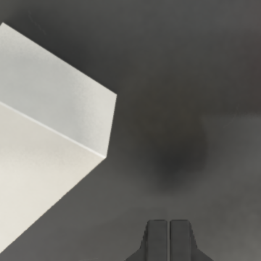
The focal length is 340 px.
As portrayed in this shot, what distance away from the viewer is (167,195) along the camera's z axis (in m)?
0.12

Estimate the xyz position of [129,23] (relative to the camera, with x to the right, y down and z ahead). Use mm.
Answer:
(0, -25, 79)

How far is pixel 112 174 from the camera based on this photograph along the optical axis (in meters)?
0.12

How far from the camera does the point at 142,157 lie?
11.0 centimetres

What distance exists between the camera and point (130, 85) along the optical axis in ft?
0.30

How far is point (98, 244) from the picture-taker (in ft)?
0.49

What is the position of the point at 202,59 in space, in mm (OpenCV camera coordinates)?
(18, -18, 84)

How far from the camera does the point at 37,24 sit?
0.08 metres

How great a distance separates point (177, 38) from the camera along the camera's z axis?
0.263ft

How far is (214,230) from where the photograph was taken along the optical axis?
13.7 centimetres

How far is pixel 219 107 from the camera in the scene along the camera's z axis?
0.09 metres

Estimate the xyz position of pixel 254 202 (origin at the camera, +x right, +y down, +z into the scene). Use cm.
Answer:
(4.6, 2.7, 12.3)
